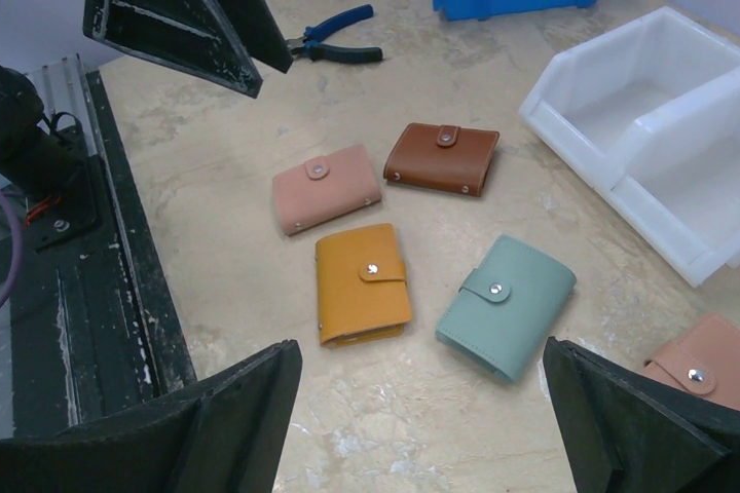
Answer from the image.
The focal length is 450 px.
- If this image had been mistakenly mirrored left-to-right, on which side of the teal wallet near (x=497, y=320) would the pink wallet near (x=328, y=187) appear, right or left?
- Right.
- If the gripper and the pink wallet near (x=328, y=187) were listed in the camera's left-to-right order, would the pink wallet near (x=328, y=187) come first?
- Yes.
